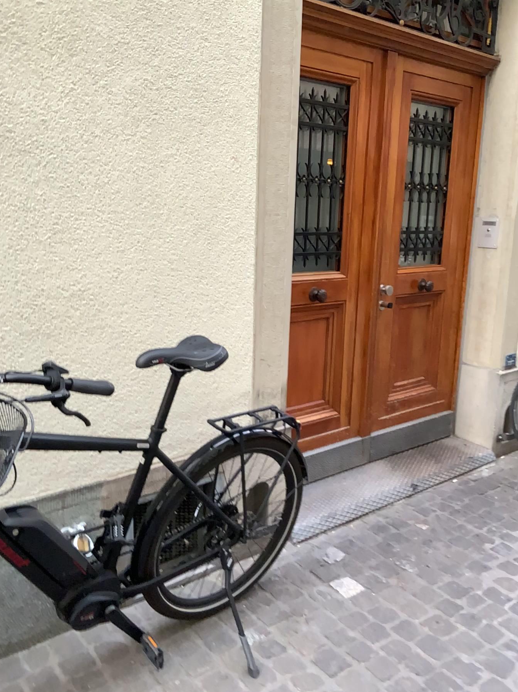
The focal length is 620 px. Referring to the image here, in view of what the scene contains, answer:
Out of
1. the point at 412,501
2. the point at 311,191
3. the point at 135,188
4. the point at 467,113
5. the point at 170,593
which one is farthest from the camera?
the point at 467,113

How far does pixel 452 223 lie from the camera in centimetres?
355

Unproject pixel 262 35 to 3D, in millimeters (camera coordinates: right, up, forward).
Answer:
(12, 1094, 2170)

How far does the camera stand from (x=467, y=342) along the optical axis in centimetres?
373

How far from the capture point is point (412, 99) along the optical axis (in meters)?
3.16

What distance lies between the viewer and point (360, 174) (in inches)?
119

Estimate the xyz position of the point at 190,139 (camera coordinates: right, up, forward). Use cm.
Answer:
(-23, 69, 207)

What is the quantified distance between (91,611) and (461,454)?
2449 millimetres

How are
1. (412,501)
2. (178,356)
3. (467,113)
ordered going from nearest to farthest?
(178,356) → (412,501) → (467,113)

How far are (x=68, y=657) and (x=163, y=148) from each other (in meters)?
1.66

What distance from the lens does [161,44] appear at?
1935 millimetres

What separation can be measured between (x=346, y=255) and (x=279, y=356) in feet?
2.72

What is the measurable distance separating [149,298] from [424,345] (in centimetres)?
205

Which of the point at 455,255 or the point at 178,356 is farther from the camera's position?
the point at 455,255

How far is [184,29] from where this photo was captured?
1.98m

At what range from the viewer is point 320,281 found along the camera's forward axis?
3.02 m

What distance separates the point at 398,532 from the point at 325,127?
6.18 feet

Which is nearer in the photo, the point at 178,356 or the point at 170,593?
the point at 178,356

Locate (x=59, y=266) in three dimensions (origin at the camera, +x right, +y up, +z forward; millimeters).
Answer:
(-601, 239, 1870)

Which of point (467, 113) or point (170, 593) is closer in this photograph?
point (170, 593)

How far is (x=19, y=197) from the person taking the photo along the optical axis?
5.77 ft

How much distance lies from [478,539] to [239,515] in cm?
119

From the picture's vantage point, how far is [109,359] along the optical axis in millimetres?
2039
